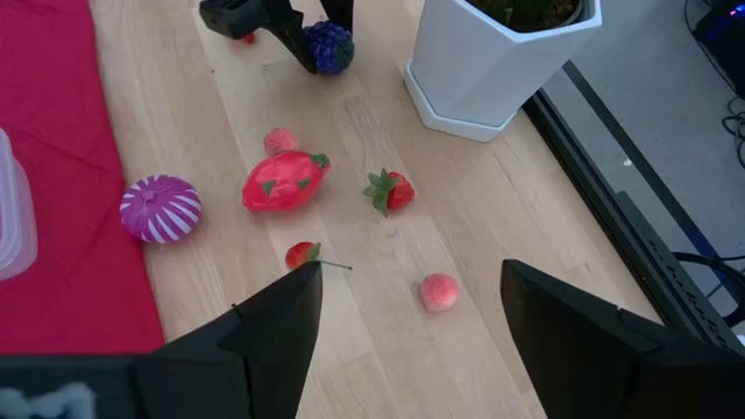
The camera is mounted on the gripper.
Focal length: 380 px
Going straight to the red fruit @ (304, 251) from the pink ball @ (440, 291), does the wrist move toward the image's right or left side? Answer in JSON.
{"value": "left"}
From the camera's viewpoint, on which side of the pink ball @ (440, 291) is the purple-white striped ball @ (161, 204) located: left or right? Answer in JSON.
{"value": "left"}
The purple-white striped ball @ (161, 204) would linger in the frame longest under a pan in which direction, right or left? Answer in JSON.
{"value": "left"}
